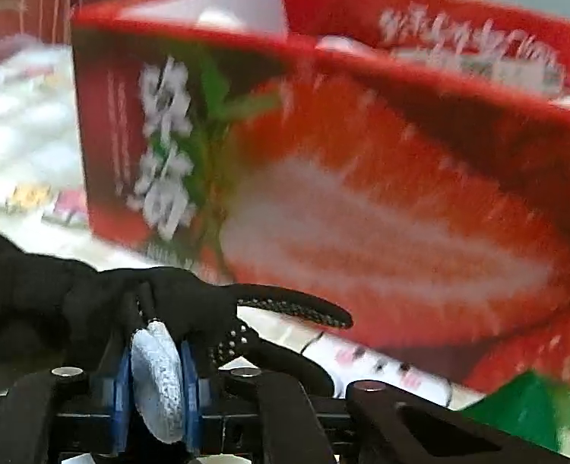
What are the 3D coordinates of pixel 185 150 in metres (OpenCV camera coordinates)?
(-0.045, -0.037, 0.254)

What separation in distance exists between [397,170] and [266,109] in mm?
58

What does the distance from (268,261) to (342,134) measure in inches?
2.95

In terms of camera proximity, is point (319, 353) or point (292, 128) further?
point (319, 353)

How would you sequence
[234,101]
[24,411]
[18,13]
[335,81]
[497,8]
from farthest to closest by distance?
[18,13] → [497,8] → [234,101] → [335,81] → [24,411]

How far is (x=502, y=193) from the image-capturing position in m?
0.194

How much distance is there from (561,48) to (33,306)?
1.200 ft

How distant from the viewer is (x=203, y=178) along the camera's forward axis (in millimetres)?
257

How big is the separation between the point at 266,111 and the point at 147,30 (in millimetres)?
65

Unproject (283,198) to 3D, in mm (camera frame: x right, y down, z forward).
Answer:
(0, -14, 241)

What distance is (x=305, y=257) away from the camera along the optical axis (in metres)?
0.250

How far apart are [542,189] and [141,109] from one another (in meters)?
0.177

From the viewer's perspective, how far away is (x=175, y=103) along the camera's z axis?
243 mm

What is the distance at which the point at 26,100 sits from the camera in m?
0.497

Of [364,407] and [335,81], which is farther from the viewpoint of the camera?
[335,81]

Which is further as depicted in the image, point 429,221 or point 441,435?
point 429,221

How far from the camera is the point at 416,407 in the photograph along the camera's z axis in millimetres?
87

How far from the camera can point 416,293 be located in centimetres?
23.1

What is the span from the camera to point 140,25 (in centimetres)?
23.3

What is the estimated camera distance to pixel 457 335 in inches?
9.05

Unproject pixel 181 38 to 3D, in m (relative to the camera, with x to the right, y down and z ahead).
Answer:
(-0.042, -0.081, 0.227)

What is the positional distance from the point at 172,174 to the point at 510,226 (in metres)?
0.154

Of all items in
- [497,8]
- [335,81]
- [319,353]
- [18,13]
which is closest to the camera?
[335,81]
